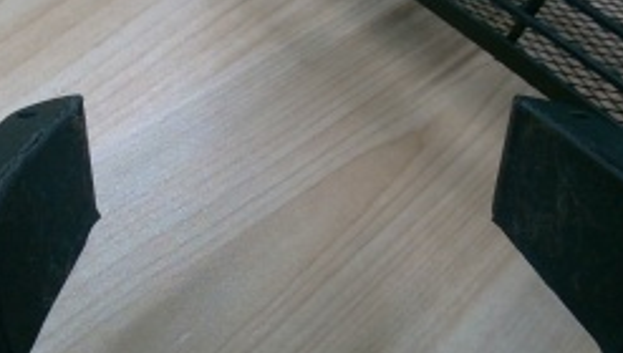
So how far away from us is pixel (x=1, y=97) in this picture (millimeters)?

I'd say 139 millimeters.

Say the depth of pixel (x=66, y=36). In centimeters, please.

The camera is 15.3 centimeters from pixel (x=66, y=36).

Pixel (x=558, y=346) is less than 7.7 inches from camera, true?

Yep

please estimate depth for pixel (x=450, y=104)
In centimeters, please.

About 16.6 centimeters from the camera.

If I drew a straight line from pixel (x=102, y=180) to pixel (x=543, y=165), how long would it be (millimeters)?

That's roughly 99 millimeters.

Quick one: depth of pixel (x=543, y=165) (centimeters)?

It's 9.5 centimeters away.

